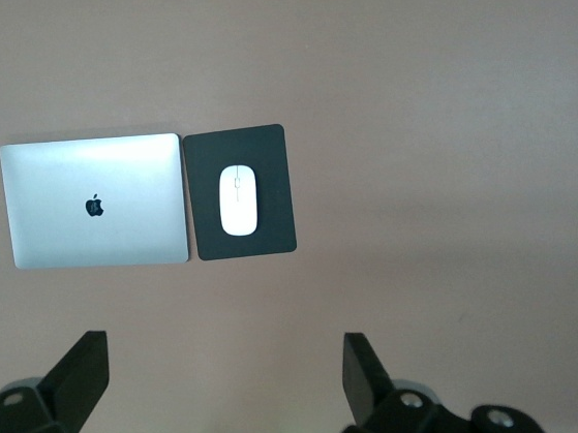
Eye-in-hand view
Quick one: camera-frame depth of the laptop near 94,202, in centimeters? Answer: 65.9 centimeters.
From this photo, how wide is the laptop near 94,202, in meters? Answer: 0.208 meters.
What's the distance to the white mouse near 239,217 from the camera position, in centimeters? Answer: 63.3 centimeters.
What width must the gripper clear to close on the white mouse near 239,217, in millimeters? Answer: 57 millimeters.
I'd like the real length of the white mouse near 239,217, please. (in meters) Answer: 0.109 meters.
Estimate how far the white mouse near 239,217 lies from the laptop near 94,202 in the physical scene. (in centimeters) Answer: 24.2 centimeters.
